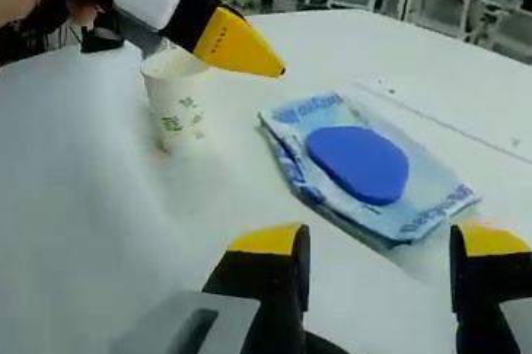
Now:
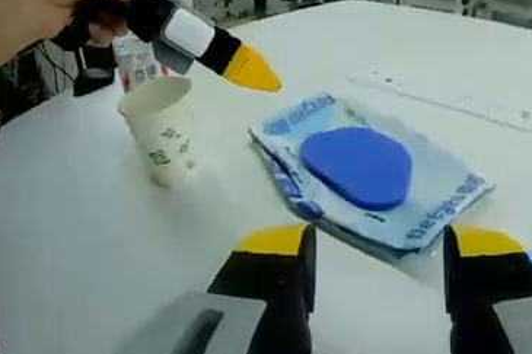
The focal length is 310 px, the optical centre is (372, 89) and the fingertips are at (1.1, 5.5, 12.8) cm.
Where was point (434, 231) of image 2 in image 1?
[426, 228]
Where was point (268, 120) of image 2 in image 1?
[278, 108]
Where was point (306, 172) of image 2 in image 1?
[310, 161]
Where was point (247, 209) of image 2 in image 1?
[250, 189]
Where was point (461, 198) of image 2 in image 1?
[451, 204]
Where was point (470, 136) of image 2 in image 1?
[462, 152]
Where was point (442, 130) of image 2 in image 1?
[438, 143]
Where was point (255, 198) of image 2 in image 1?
[259, 180]
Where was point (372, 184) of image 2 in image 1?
[371, 180]
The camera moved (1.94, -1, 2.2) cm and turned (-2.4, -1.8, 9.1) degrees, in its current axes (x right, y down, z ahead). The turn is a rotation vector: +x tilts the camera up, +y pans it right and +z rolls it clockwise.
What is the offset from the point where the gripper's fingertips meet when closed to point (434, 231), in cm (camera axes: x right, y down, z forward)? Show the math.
Match in image 1: (426, 228)
Lens distortion: large, but it has little effect on this depth
Without the rotation = (426, 228) rotated by (2.4, 1.8, -9.1) degrees = (455, 203)
Parallax in y = 203 - 231 = -28 px
Pixels from centre = 203 - 89 = 114 px
Depth = (focal length × move down - pixels from centre × move ahead) / parallax = (310 × (-1) - 114 × 2.2) / (-28) = (-310 - 250.8) / (-28) = -560.8 / (-28) = 20.0 cm
Right of the camera ≈ 4.4 cm
Down from the camera ≈ 10.1 cm
From the fingertips = (right, down, depth) - fingertips = (4.4, 10.1, 20.0) - (1.1, 5.5, 12.8) = (3.3, 4.6, 7.2) cm
Is that point where the fingertips would close? no
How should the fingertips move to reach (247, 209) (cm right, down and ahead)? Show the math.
Match in image 1: (250, 189)
Lens distortion: too large to triangulate
Estimated depth ≈ 22.5 cm
Right of the camera ≈ -10.3 cm
Down from the camera ≈ 9.8 cm
From the fingertips = (right, down, depth) - fingertips = (-10.3, 9.8, 22.5) - (1.1, 5.5, 12.8) = (-11.4, 4.3, 9.7) cm
Is that point where the fingertips would close? no
